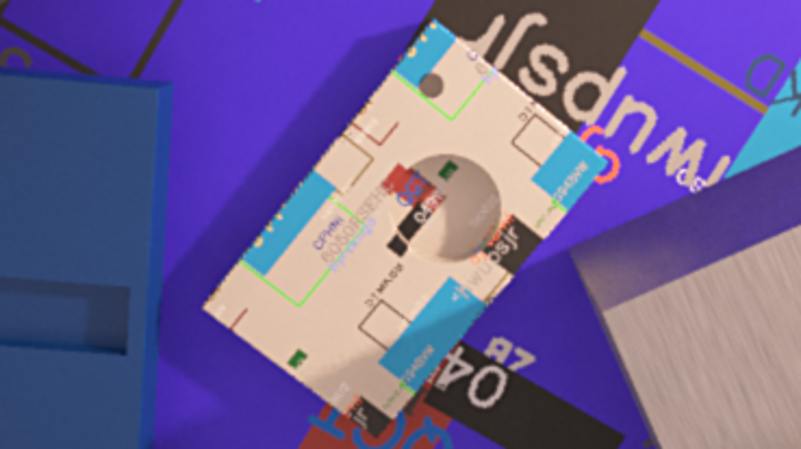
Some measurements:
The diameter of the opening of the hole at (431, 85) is 0.008 m.
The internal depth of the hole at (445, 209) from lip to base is 0.010 m.
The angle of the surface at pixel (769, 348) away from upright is 90 degrees.
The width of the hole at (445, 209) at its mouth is 0.037 m.
